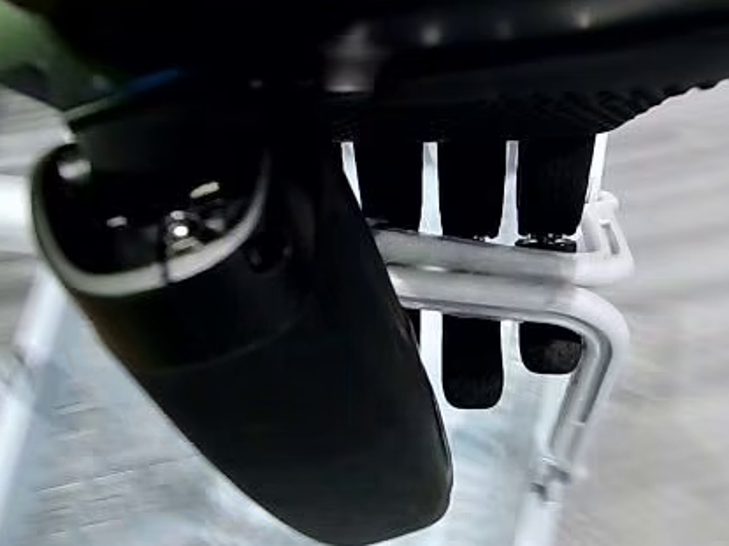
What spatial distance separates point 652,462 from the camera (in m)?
0.570

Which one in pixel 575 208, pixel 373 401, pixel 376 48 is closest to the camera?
pixel 376 48

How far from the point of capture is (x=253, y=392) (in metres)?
0.065

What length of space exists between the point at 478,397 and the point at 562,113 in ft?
0.297

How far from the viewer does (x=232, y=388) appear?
0.064 m

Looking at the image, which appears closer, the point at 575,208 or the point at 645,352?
the point at 575,208

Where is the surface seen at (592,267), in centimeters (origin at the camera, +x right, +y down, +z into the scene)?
(4.9, -0.1, 10.9)

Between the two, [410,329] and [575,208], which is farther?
[575,208]

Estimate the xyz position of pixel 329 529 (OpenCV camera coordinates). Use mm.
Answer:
(-6, 46, 93)

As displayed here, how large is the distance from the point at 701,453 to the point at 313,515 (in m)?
0.648

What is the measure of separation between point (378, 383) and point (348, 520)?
0.111ft

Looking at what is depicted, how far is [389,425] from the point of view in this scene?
78 mm

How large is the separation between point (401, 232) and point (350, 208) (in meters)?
0.045

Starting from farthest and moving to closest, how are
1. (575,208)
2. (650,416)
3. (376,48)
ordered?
(650,416) > (575,208) > (376,48)

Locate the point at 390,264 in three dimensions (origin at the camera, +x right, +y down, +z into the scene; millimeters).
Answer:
(6, -2, 108)

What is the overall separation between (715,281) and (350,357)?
780mm

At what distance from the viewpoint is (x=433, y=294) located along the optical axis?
0.346 ft

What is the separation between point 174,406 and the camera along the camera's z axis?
6.7cm

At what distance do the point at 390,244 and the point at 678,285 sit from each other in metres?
0.718

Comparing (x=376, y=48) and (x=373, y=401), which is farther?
(x=373, y=401)

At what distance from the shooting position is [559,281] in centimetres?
10.7

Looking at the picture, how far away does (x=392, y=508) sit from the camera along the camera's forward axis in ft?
0.300

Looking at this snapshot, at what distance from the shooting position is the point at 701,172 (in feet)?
2.546
